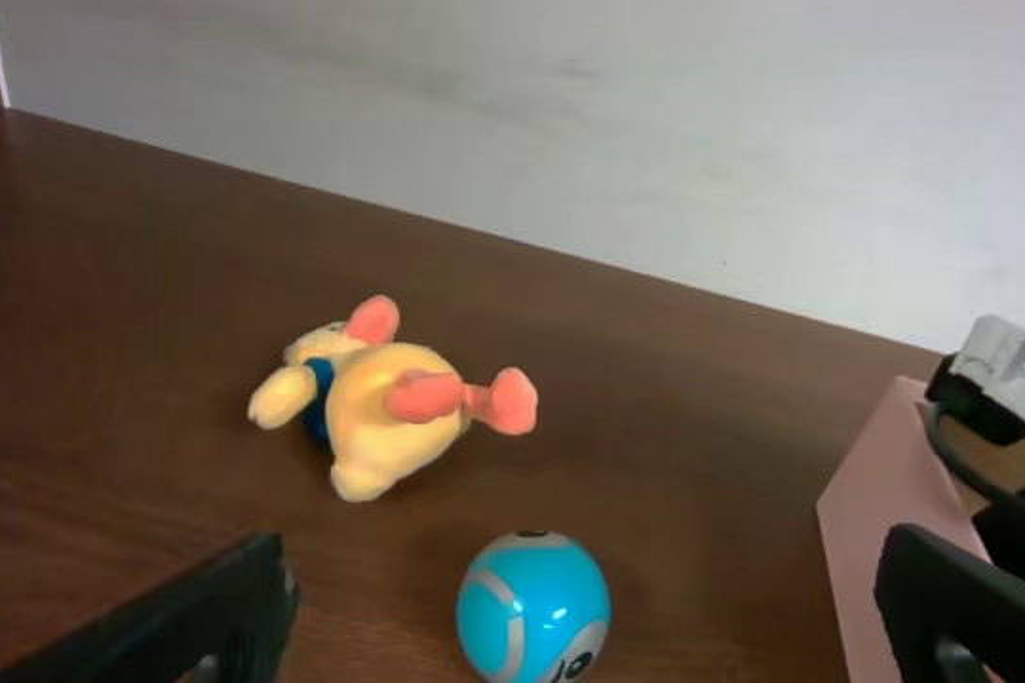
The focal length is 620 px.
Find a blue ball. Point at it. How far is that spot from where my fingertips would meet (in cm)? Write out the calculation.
Where the fingertips would meet: at (587, 560), depth ≈ 9.5 cm
Blue ball: at (533, 594), depth ≈ 21.6 cm
Forward = object depth - fingertip depth = 21.6 - 9.5 = 12.1 cm
Right of the fingertips ≈ -2.0 cm
Down from the fingertips ≈ 5.5 cm
Total distance = √(forward² + right² + down²) = √(12.1² + (-2.0)² + 5.5²) = 13.4 cm
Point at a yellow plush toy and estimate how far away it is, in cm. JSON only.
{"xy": [381, 396], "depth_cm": 27.7}
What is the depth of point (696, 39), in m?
0.52
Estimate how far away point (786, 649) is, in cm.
29.0
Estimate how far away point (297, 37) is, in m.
0.53
